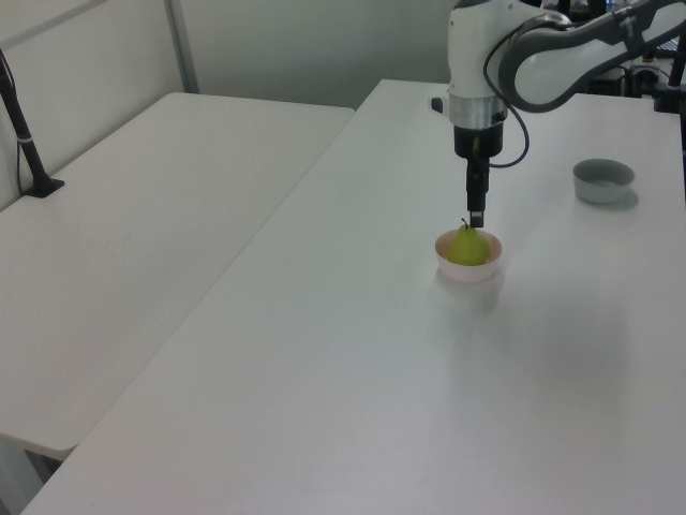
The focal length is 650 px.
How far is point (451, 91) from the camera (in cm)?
96.8
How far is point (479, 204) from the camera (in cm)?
101.0
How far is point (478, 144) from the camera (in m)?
0.985
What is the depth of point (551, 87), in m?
0.818
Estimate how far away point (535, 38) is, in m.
0.815
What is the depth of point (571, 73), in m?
0.809
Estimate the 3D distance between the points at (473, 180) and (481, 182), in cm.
1.3
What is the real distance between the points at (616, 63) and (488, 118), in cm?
19.9
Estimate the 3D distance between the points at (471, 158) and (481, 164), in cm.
1.9
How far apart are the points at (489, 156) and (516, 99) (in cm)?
15.6
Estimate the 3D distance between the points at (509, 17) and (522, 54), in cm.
10.0
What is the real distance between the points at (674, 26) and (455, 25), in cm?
27.4
